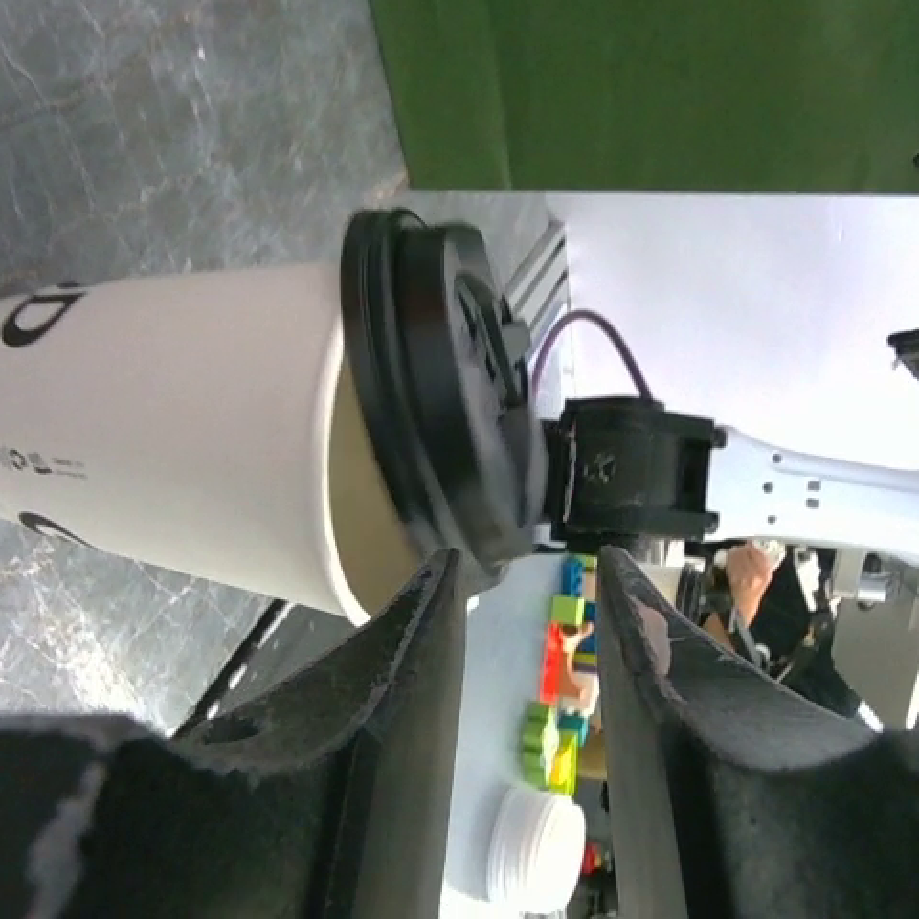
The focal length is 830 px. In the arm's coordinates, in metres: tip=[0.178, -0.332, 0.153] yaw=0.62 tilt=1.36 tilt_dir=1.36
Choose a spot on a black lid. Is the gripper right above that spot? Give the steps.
Black lid: at (437, 339)
Going straight down, the gripper lands at: (219, 541)
Offset right in the picture ≈ 0.007 m
Offset up in the picture ≈ 0.041 m
Picture right, in the arm's axes = (cos(yaw), sin(yaw)) = (cos(0.62), sin(0.62)) = (0.814, 0.581)
Picture up, in the arm's axes = (-sin(yaw), cos(yaw)) = (-0.581, 0.814)
Move = offset right × picture right + offset up × picture up = 0.007 × (0.814, 0.581) + 0.041 × (-0.581, 0.814) = (-0.018, 0.037) m
New position = tip + move = (0.178, -0.332) + (-0.018, 0.037) = (0.160, -0.295) m
Distance to move = √((-0.018)² + 0.037²) = 0.041 m
Lined up (within 0.02 m)? 0.041 ≥ 0.02, so no
